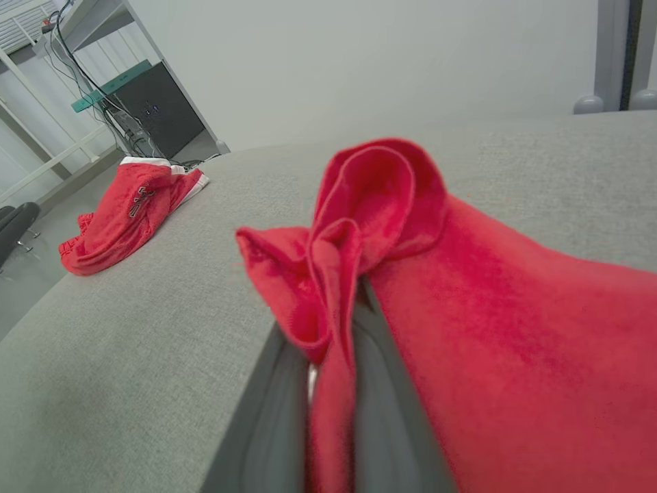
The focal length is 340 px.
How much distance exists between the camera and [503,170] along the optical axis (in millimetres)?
247

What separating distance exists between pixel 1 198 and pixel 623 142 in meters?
3.31

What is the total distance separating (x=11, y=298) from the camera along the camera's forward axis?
1.56 metres

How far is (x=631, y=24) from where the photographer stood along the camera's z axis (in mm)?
406

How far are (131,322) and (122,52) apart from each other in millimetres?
3040

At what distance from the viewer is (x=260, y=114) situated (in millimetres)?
902

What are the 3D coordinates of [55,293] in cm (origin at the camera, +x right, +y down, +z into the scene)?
(-35.2, 6.0, 42.6)

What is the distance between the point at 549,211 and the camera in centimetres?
20.1

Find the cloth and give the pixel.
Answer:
(376, 206)

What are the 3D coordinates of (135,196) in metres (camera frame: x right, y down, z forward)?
(-0.236, -0.062, 0.406)

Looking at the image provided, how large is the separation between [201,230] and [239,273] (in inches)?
4.68

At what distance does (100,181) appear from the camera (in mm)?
2430

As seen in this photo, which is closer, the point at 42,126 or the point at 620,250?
the point at 620,250

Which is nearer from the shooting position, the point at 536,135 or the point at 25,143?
the point at 536,135

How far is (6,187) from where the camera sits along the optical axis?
2.35 metres

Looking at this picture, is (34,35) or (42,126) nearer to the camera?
(34,35)

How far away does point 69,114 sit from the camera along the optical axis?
2476 millimetres

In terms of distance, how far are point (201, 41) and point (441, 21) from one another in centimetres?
60.1
